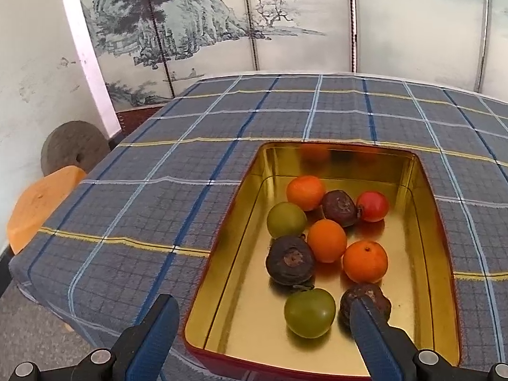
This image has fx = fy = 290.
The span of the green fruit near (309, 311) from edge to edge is 3.5 centimetres.
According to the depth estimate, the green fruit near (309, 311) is 18.6 centimetres from the camera.
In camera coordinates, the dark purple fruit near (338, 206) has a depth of 26.2 centimetres.
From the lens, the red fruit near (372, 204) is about 25.8 centimetres away.
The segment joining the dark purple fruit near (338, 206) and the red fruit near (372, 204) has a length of 3.4 centimetres.
